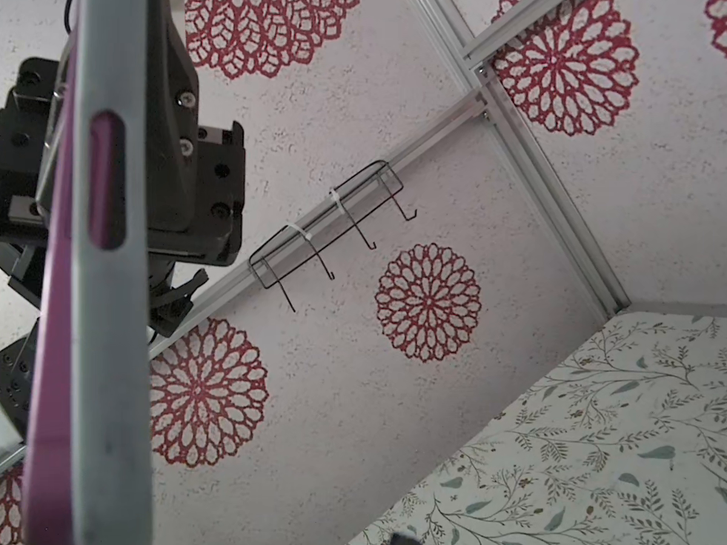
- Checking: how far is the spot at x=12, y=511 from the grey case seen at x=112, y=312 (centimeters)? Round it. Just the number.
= 76
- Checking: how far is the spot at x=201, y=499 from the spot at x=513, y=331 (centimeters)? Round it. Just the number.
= 54
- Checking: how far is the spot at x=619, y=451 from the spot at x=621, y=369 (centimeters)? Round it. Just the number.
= 14
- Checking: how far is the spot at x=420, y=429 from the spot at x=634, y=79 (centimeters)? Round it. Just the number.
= 51
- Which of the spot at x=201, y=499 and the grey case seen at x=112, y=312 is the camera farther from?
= spot at x=201, y=499
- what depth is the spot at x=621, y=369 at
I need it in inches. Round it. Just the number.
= 28
